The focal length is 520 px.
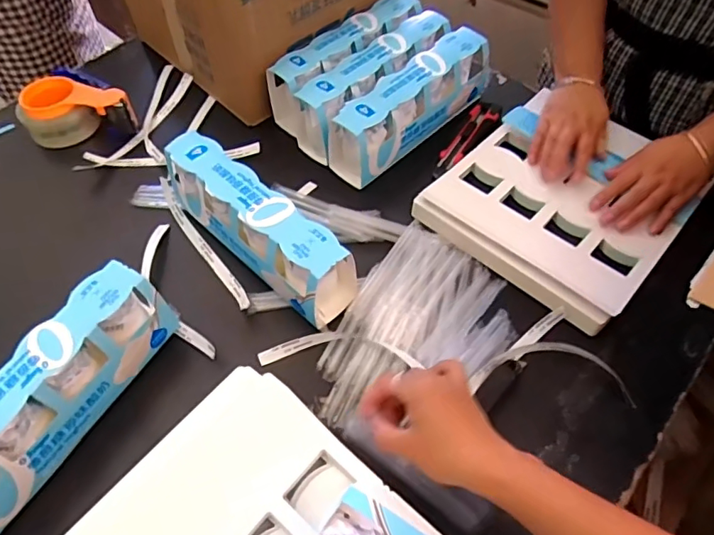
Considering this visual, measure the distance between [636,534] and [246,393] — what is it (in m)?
0.314

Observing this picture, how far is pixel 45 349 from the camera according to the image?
479 millimetres

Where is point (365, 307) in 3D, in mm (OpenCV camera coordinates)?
(10, 45, 588)

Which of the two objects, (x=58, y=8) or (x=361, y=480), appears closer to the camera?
(x=361, y=480)

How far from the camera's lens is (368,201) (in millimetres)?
712

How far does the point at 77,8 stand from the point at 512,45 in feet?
3.111

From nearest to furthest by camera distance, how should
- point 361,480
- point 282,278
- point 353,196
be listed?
point 361,480 < point 282,278 < point 353,196

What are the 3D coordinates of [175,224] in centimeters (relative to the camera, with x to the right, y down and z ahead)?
(-23.6, -5.6, 68.3)

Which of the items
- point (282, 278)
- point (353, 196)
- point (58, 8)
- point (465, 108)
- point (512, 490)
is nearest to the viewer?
point (512, 490)

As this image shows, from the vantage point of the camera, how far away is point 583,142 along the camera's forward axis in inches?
26.54

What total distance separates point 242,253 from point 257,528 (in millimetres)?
303

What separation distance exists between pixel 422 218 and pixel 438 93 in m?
0.184

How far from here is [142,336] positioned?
0.542 m

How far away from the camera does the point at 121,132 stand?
766 mm

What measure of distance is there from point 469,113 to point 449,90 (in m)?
0.068

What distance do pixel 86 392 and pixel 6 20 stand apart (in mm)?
888

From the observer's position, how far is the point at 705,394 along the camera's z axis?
682mm

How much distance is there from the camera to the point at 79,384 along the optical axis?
500 millimetres

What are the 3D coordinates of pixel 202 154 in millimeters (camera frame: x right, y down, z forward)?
(-179, -131, 608)

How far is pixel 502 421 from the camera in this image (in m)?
0.565

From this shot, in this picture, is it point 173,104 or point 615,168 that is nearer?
point 615,168

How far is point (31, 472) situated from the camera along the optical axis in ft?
1.573
